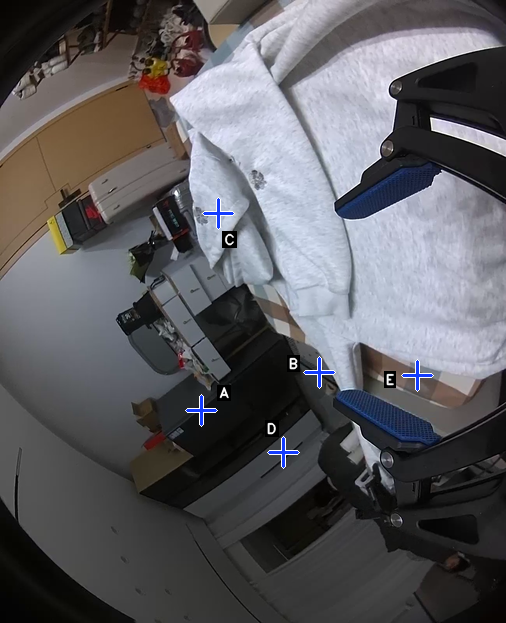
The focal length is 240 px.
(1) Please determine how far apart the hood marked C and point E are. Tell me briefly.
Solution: About 0.42 metres apart.
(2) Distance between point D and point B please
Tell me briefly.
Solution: roughly 1.52 metres
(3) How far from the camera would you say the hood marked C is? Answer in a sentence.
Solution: The camera is 0.37 metres from the hood marked C.
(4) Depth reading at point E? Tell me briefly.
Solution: Approximately 0.33 metres.
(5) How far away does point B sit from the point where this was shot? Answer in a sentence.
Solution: It's roughly 1.89 metres from the lens.
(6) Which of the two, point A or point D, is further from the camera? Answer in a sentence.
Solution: That would be point D.
